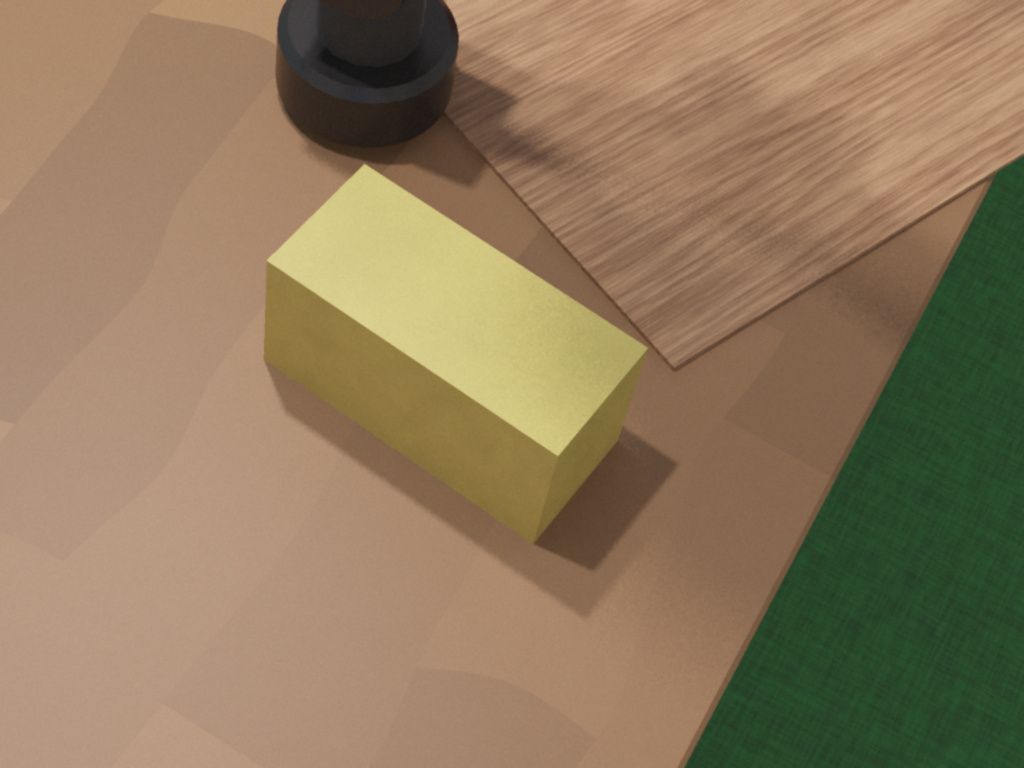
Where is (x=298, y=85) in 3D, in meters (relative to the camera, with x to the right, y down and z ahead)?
(-0.083, -0.116, 0.779)

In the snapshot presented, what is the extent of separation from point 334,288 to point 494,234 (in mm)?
116

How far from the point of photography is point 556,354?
0.685 meters

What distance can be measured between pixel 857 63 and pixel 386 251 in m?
0.263

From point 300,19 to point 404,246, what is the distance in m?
0.133

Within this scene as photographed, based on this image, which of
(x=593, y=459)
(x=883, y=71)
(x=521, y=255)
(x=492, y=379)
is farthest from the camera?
(x=883, y=71)

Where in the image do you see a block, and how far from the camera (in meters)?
[448, 351], 0.680 meters

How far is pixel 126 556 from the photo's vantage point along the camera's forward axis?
694mm

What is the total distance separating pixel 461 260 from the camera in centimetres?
70.1

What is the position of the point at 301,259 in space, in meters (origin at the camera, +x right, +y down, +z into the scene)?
(-0.073, -0.043, 0.693)

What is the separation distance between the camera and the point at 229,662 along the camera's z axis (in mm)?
678

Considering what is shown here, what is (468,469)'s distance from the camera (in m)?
0.707

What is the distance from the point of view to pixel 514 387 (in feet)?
2.217

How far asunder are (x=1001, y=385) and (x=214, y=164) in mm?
919

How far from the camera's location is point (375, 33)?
76.0 centimetres

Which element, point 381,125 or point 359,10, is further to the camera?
point 381,125

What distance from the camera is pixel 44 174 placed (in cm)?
77.6

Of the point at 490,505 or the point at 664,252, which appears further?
the point at 664,252
